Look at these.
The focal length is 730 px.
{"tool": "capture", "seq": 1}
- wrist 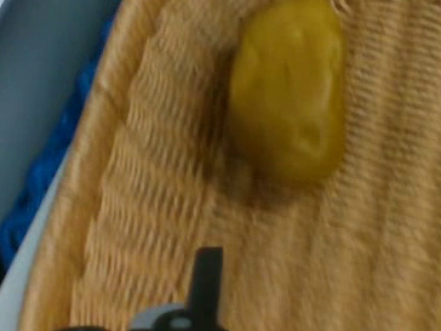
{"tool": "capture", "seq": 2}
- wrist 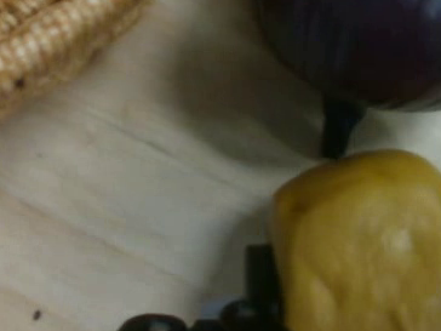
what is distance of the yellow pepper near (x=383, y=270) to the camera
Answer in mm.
151 millimetres
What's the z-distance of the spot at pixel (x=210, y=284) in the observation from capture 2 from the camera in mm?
221 millimetres
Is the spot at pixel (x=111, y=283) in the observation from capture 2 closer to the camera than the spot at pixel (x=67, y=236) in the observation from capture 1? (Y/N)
Y
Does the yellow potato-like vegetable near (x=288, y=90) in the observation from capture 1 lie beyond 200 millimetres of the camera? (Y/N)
Y
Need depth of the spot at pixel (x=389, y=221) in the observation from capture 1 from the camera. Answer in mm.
355 millimetres
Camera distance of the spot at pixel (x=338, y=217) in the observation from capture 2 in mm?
158 millimetres
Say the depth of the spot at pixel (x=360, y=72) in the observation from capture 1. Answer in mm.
383 millimetres
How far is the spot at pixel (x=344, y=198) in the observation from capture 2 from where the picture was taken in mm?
160 millimetres
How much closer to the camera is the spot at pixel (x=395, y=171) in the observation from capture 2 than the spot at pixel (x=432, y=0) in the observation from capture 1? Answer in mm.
224 millimetres
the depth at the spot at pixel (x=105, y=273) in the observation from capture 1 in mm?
336 millimetres
